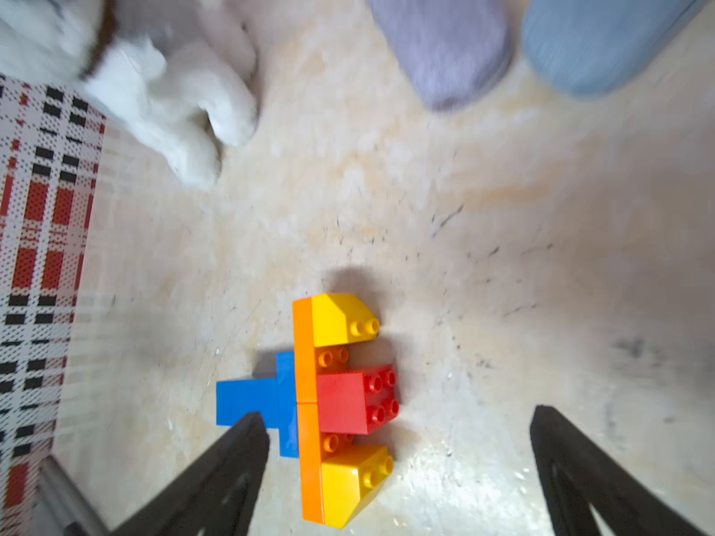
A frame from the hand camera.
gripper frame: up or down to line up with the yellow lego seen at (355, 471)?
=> down
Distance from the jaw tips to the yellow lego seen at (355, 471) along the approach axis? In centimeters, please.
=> 4.1cm
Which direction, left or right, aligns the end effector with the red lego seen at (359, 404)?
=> left
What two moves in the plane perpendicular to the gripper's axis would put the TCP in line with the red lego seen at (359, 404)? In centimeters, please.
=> left 2.3cm / down 6.1cm
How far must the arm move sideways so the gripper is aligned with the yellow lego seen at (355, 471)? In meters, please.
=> left 0.024m
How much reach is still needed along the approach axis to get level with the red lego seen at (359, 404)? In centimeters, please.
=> 6.1cm
